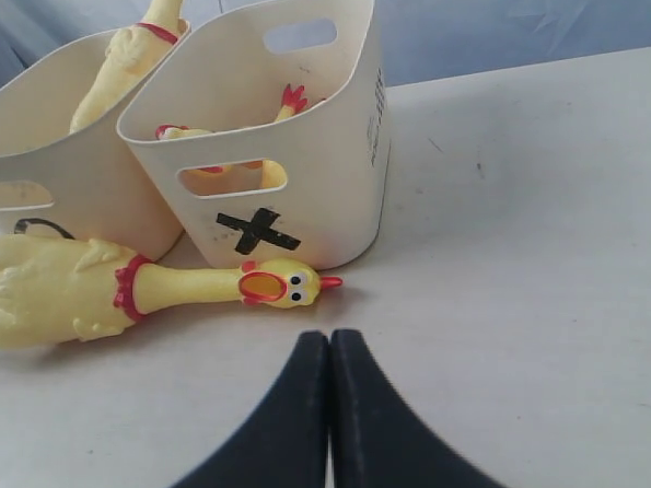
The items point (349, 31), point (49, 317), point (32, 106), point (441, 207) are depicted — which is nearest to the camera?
point (49, 317)

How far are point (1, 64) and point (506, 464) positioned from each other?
1.152 m

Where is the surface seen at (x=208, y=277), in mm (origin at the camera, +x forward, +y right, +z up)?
(404, -87, -25)

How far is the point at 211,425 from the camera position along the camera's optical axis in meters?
0.352

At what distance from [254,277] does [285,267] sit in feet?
0.076

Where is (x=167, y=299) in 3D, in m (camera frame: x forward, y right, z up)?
(0.411, -0.119, -0.042)

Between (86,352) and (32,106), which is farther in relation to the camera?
(32,106)

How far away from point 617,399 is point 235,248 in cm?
27.0

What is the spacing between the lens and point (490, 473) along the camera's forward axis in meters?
0.285

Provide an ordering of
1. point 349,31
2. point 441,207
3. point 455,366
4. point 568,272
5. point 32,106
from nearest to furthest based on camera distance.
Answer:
point 455,366 → point 568,272 → point 441,207 → point 349,31 → point 32,106

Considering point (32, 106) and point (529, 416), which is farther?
point (32, 106)

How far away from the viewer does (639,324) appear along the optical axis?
0.324 metres

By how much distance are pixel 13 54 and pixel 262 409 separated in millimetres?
1168

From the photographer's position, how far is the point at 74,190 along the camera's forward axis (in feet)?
1.371

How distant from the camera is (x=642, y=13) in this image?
2.039 ft

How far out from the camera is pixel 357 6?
0.479 meters

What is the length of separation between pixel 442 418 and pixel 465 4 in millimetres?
544

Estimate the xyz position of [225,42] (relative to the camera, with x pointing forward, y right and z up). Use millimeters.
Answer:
(527, -98, 199)

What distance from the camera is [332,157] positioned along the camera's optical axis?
0.354m

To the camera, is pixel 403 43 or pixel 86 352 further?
pixel 403 43

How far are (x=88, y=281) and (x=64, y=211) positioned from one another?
68 mm

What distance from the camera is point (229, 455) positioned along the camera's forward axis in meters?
0.072

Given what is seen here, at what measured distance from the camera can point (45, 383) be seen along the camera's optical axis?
1.374 ft
